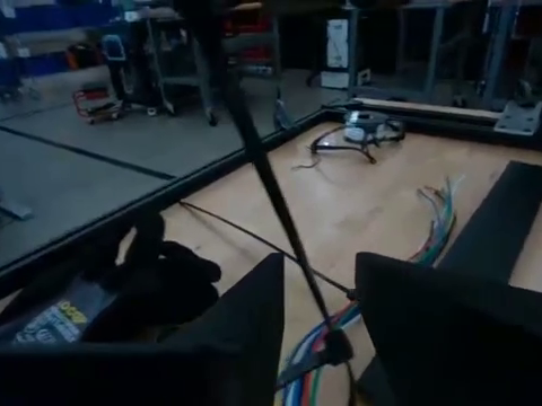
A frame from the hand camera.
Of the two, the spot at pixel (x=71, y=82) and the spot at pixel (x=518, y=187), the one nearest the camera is the spot at pixel (x=518, y=187).
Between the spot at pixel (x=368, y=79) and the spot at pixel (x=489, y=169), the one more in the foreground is the spot at pixel (x=489, y=169).
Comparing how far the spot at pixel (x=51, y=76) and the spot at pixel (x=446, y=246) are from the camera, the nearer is the spot at pixel (x=446, y=246).
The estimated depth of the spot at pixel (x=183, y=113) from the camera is 387 centimetres.
